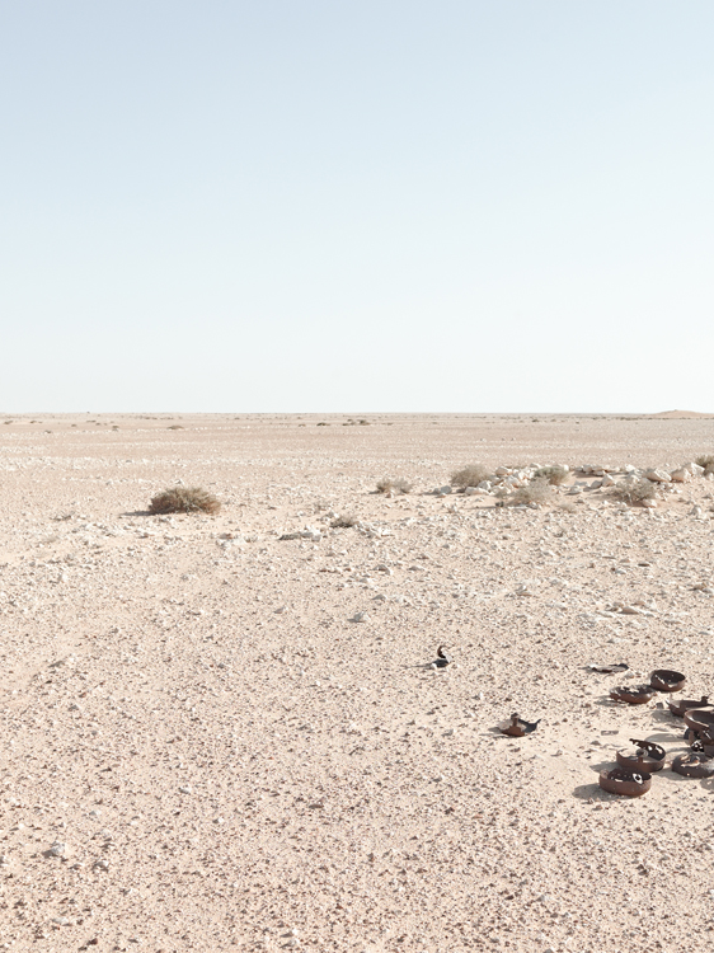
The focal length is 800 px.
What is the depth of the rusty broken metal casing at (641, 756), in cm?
535.5
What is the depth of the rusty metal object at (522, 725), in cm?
596.1
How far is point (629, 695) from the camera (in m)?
6.512
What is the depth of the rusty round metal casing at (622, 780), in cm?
510.5
